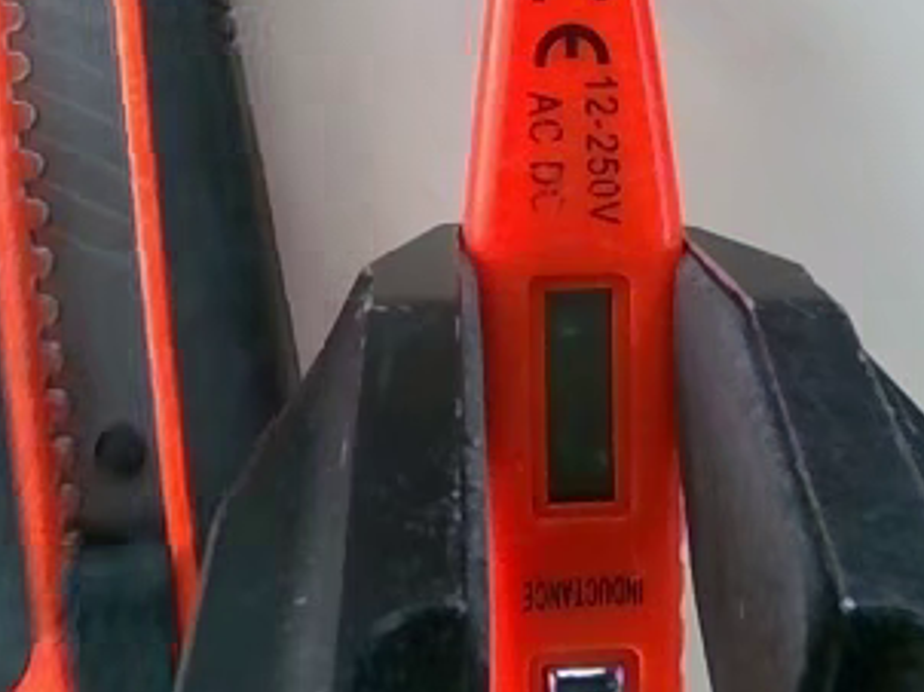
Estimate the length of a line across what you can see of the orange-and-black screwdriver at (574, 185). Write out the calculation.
Physical size ≈ 1.5 cm
Edge pixels: (469, 185), (674, 185)
Size in the image = 674 − 469 = 205 px
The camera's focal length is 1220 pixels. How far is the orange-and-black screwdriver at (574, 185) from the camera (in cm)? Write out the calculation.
Depth = focal length × physical size / size in the image = 1220 × 1.5 / 205 = 8.9 cm
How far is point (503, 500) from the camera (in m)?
0.093
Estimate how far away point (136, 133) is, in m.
0.106
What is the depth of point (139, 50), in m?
0.105
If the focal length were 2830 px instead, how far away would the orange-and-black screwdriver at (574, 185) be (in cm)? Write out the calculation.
Depth = focal length × physical size / size in the image = 2830 × 1.5 / 205 = 20.7 cm
